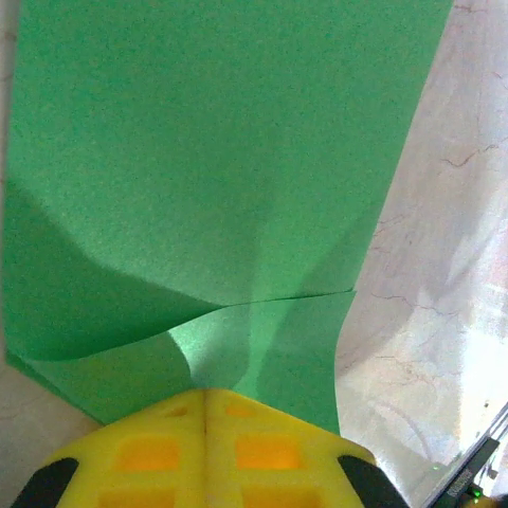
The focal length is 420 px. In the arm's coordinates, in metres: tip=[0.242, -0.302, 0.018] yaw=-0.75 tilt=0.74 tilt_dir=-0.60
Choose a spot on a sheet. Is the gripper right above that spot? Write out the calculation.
Sheet: at (218, 159)
Going straight down, the gripper lands at: (197, 407)
Error right in the picture ≈ 0.005 m
Error up in the picture ≈ 0.055 m
Picture right, in the arm's axes = (cos(yaw), sin(yaw)) = (cos(-0.75), sin(-0.75)) = (0.732, -0.682)
Picture up, in the arm's axes = (-sin(yaw), cos(yaw)) = (0.682, 0.732)
Move = error right · picture right + error up · picture up = 0.005 · (0.732, -0.682) + 0.055 · (0.682, 0.732) = (0.041, 0.037) m
Target = tip + move = (0.242, -0.302) + (0.041, 0.037) = (0.283, -0.265) m
Distance to move = √(0.041² + 0.037²) = 0.055 m
Lined up (within 0.02 m)? 0.055 ≥ 0.02, so no
